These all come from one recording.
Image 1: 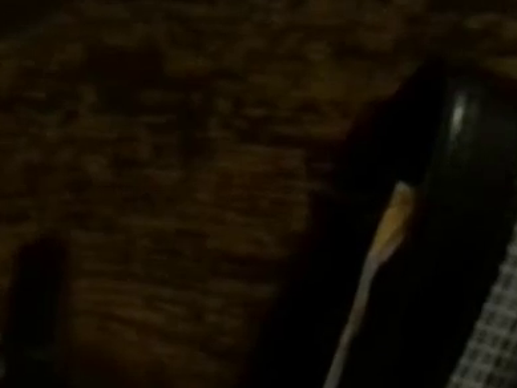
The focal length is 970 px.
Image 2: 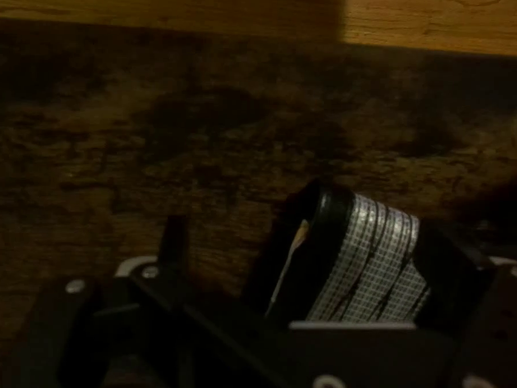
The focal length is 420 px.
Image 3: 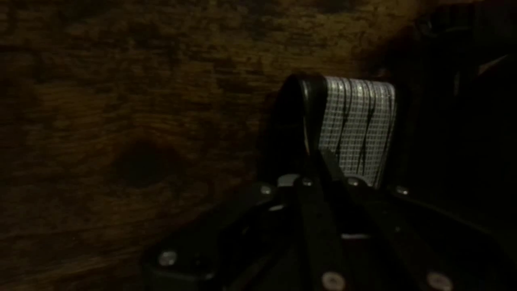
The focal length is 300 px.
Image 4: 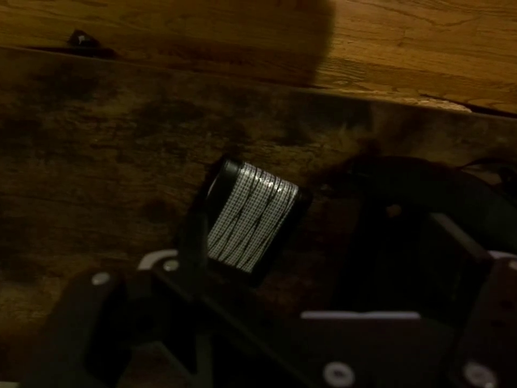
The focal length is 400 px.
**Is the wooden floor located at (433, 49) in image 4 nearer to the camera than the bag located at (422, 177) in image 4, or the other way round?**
the bag

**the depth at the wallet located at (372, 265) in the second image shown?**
19.9 cm

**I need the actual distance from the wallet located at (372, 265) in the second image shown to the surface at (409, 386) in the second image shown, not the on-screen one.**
11.9 cm

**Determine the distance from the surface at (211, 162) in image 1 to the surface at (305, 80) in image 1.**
2.2 cm

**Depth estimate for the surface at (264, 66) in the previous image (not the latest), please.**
16.6 cm

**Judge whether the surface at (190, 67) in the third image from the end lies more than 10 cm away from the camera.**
yes

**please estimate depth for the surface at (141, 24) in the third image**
13.7 cm

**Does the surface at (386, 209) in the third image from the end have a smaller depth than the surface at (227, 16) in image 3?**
no

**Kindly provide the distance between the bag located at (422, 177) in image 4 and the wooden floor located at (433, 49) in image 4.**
94.4 cm

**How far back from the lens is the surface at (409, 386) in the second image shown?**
8.2 cm

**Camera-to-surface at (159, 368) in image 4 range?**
43.2 cm

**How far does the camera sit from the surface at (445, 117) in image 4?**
36.8 cm

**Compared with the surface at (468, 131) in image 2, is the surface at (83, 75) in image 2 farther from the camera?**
no

